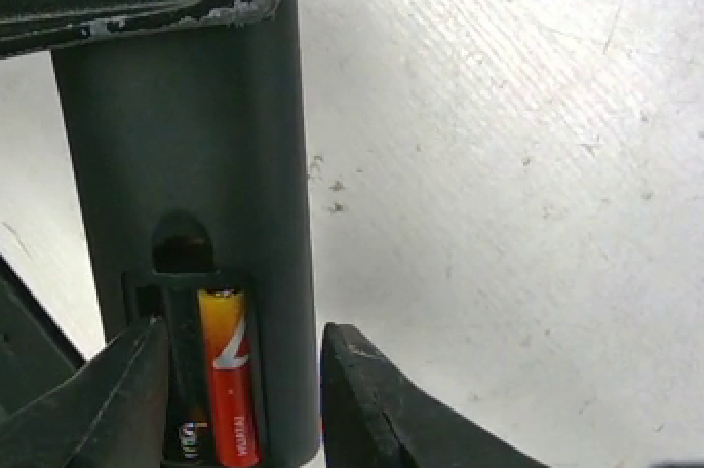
From the fingertips, the distance to the remote at (189, 56) comes to 5.2cm.
